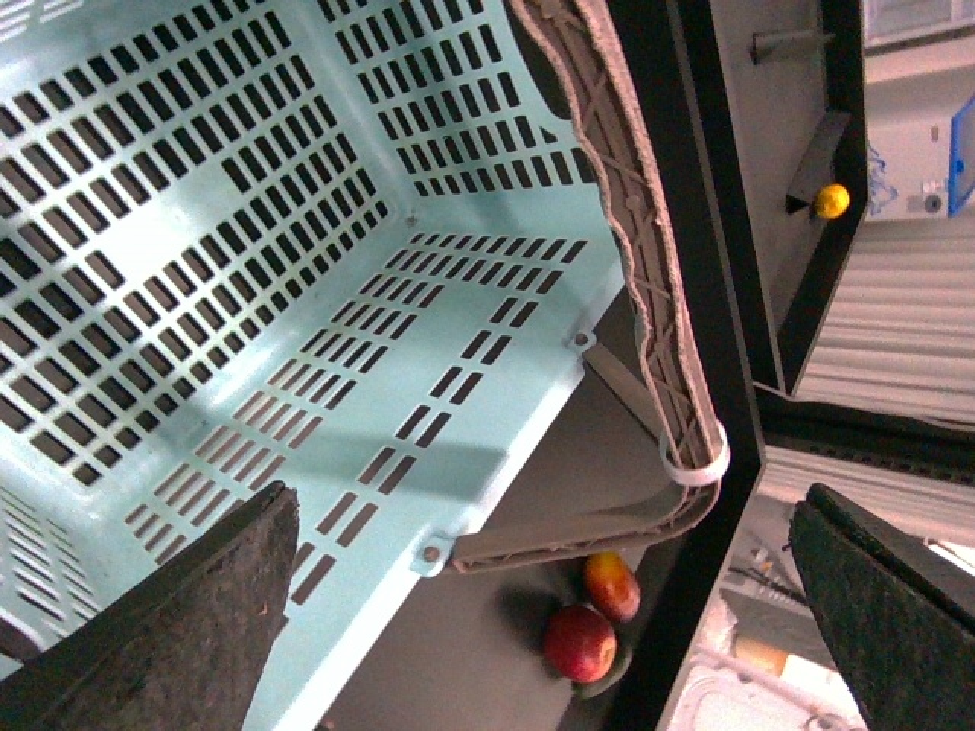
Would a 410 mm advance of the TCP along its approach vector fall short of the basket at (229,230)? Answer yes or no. No
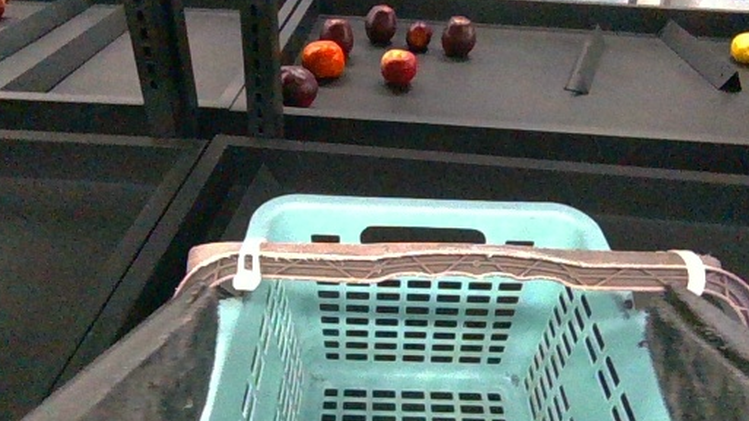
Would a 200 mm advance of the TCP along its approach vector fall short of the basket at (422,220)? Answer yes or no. Yes
